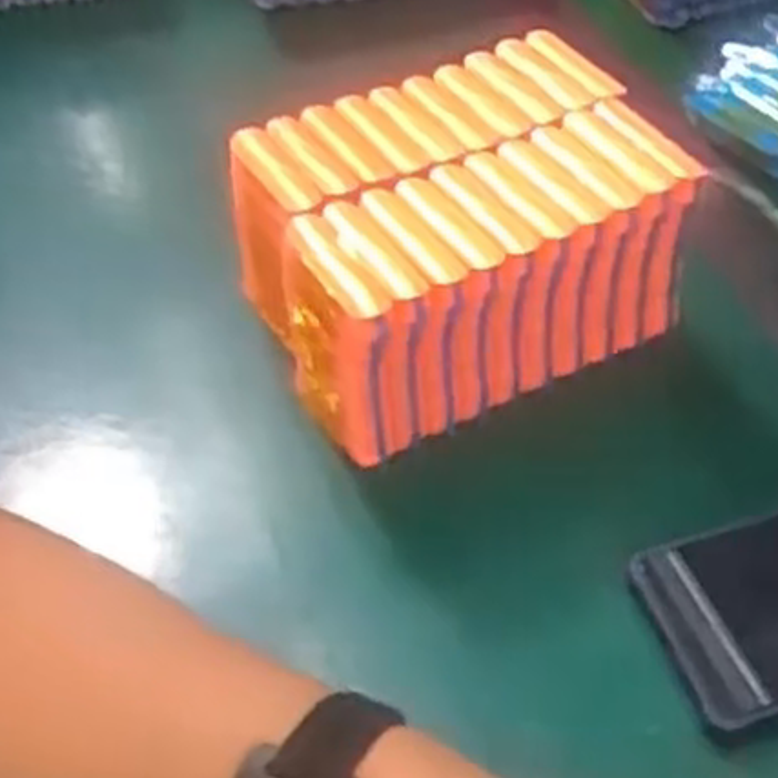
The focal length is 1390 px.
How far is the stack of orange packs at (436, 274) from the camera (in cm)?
57.8
